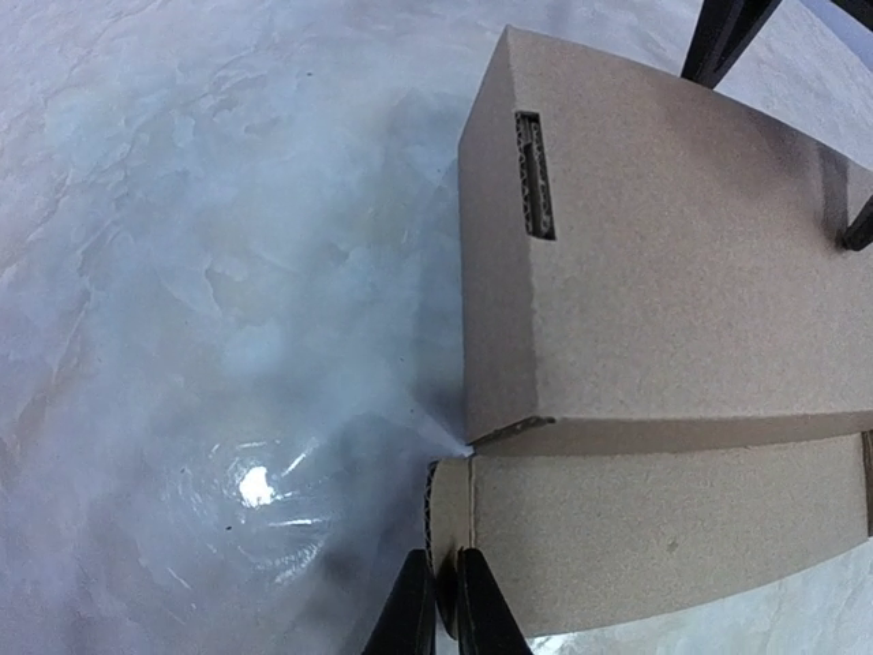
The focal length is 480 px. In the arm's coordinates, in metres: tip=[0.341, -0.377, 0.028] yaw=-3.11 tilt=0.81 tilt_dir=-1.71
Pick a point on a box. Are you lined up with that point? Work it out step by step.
Box: at (669, 313)
Where the gripper would land if it went straight down: (431, 557)
Error right in the picture ≈ 0.034 m
Error up in the picture ≈ 0.044 m
Picture right, in the arm's axes = (cos(yaw), sin(yaw)) = (cos(-3.11), sin(-3.11)) = (-1.000, -0.032)
Picture up, in the arm's axes = (-sin(yaw), cos(yaw)) = (0.032, -1.000)
Move = error right × picture right + error up × picture up = 0.034 × (-1.000, -0.032) + 0.044 × (0.032, -1.000) = (-0.033, -0.045) m
New position = tip + move = (0.341, -0.377) + (-0.033, -0.045) = (0.308, -0.422) m
Length of the move = √((-0.033)² + (-0.045)²) = 0.056 m
Lined up (within 0.02 m)? 0.056 ≥ 0.02, so no
